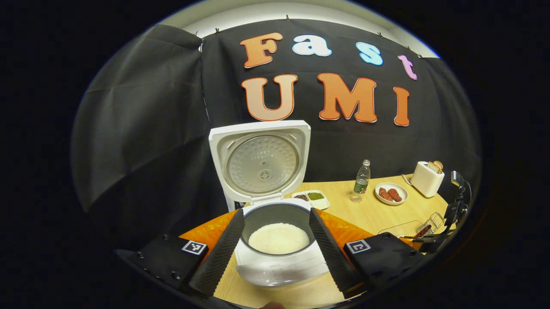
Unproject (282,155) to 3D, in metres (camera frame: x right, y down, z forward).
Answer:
(0.020, -0.003, 0.356)

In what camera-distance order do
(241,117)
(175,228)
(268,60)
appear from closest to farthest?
(175,228) → (268,60) → (241,117)

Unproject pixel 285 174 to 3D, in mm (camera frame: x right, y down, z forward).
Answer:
(30, 57, 392)

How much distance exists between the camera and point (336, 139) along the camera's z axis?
0.749 m

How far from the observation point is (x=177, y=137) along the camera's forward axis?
622mm

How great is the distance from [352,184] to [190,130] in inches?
42.54

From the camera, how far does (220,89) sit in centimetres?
81.9

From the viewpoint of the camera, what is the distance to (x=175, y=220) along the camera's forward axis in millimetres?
529

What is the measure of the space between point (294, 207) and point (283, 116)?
23.51 inches

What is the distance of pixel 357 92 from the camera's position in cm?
61.3

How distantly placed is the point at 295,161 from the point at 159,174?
61.4cm

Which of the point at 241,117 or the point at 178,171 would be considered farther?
the point at 241,117

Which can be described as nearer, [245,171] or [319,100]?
[245,171]

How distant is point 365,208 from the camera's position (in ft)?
1.617

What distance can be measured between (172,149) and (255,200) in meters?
0.547

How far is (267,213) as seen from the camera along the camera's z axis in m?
0.405

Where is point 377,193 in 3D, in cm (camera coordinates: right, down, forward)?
(52.8, 21.5, 54.1)

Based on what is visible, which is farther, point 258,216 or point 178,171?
point 178,171

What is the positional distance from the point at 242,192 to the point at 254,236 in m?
0.175

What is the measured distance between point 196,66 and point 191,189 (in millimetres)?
995

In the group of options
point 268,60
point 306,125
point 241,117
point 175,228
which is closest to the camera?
point 306,125

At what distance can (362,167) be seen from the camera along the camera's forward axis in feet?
1.703

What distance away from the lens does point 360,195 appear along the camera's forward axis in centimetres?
53.7
